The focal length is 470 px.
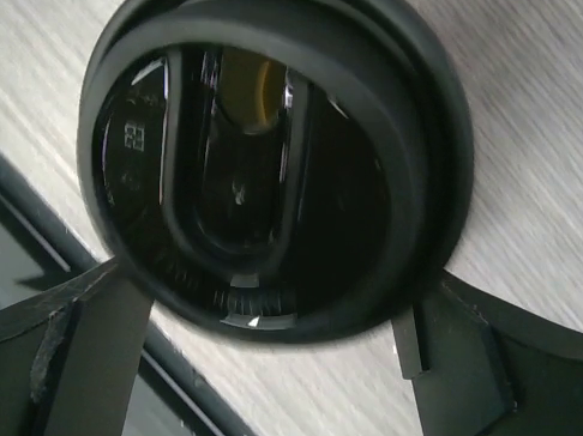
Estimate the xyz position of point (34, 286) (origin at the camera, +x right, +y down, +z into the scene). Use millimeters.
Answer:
(-151, 41, 272)

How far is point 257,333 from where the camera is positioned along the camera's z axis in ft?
0.341

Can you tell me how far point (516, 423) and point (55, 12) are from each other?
0.746 ft

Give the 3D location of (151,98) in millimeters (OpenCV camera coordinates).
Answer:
(-27, -23, 88)

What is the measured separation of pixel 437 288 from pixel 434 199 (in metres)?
0.031

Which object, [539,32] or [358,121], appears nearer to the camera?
[358,121]

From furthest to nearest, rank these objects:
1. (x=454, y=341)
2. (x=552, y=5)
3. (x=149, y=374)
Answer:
(x=149, y=374)
(x=552, y=5)
(x=454, y=341)

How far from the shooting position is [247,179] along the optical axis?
0.092 meters

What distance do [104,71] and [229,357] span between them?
19.5cm

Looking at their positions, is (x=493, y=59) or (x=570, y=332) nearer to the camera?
(x=570, y=332)

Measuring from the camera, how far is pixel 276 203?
92mm

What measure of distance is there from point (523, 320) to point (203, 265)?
65mm

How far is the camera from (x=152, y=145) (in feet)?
0.303

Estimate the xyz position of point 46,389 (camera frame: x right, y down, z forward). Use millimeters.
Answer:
(-43, 30, 82)

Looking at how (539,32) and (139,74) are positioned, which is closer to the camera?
(139,74)

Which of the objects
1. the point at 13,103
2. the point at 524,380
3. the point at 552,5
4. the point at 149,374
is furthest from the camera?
the point at 149,374

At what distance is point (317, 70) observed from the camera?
0.233 feet

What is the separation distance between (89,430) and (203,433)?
8.42 inches

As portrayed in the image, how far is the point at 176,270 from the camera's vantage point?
0.104m

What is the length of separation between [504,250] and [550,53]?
2.90 inches

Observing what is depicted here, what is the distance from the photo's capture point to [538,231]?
0.580 ft

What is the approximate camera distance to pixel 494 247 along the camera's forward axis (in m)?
0.184

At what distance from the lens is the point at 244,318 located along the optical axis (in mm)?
103
